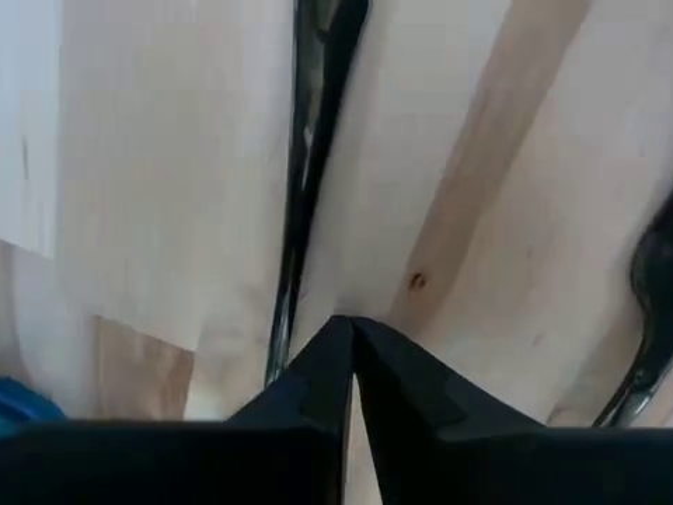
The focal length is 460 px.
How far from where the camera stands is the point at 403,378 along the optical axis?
7.2 cm

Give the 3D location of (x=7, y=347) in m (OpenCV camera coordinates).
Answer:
(-0.095, 0.027, 0.126)

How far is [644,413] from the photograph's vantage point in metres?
0.099

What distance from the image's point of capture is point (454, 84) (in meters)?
0.084

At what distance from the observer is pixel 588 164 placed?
8.5cm

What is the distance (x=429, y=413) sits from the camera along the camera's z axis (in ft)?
0.203

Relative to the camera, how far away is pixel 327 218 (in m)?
0.096

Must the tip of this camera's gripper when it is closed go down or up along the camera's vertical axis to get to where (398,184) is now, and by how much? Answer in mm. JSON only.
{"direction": "up", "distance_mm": 34}

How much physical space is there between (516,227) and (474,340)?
1.03 inches

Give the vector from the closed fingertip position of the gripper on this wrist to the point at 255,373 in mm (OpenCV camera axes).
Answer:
(-25, 10, 4)

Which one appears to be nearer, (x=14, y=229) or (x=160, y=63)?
(x=160, y=63)

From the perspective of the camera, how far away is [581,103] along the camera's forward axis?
81mm

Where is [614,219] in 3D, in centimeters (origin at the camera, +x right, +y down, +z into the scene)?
(5.2, -0.6, 8.7)

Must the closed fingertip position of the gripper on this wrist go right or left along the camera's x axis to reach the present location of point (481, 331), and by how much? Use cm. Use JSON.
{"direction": "right", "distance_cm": 2.6}

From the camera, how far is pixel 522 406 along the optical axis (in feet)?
0.340

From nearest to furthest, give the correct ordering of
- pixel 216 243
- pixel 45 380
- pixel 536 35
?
pixel 536 35 < pixel 216 243 < pixel 45 380

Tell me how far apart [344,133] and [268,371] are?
5.9 centimetres

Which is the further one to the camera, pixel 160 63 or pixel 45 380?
pixel 45 380

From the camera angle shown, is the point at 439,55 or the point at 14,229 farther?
the point at 14,229

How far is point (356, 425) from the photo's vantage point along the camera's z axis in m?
0.113

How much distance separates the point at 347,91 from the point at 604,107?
46mm

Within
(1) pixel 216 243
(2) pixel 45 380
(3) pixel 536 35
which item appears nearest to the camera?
(3) pixel 536 35

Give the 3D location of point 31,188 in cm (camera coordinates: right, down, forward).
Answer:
(-7.4, -1.6, 10.7)

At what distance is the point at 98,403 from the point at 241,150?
8.7 cm

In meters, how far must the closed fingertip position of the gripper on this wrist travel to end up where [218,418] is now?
0.046

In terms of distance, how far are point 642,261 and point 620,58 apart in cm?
3.6
